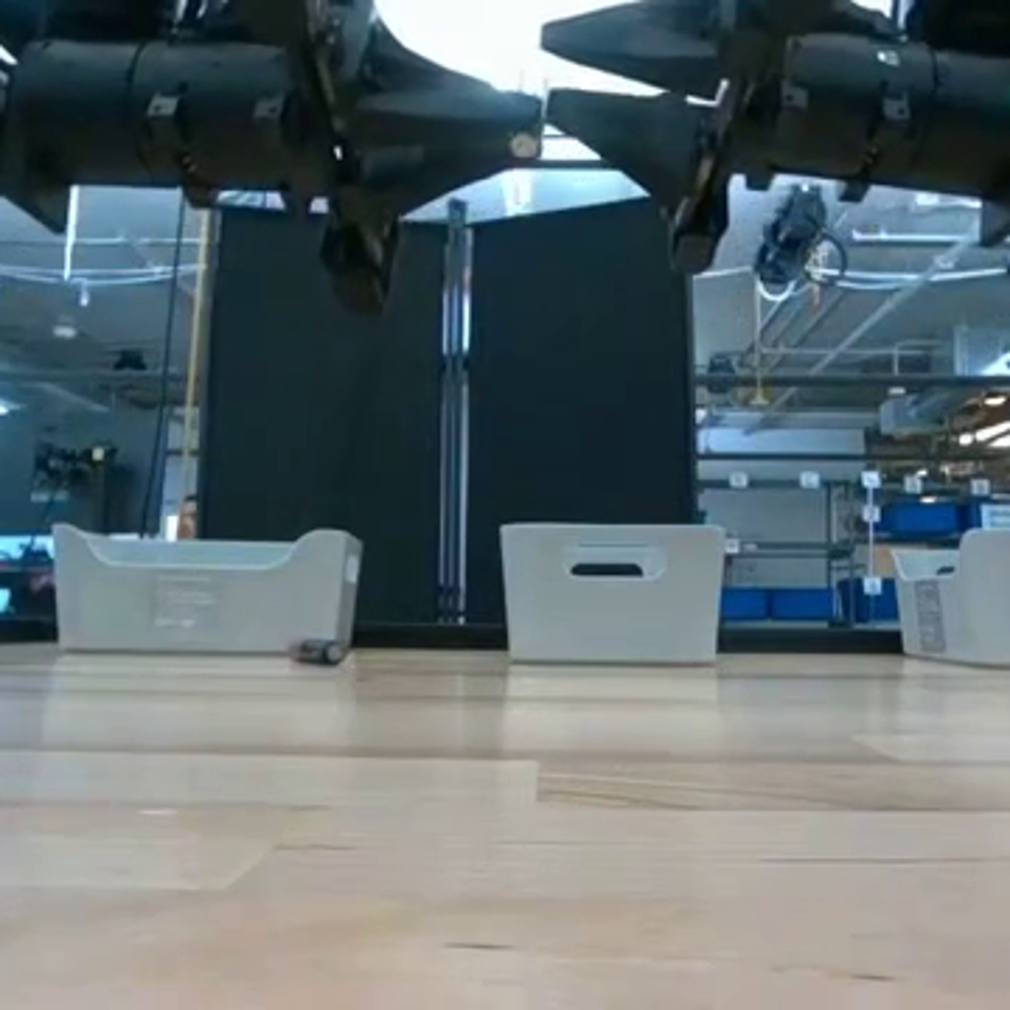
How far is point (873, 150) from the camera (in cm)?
37.2
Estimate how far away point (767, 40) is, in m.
0.336
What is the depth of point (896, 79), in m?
0.362
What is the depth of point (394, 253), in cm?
46.1
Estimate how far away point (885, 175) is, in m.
0.386
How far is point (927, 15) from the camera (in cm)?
39.6
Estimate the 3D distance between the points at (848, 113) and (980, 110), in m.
0.053
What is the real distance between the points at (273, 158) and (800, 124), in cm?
21.1
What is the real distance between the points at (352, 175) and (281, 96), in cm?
4.4
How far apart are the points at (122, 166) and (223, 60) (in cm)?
6.1
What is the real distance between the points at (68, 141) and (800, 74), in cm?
29.0
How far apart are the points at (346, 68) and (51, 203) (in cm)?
14.7
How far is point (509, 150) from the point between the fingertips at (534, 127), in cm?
1.4
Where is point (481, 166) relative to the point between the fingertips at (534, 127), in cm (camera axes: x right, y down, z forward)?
-2.2, 1.5, 0.2
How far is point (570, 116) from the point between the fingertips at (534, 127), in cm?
2.8
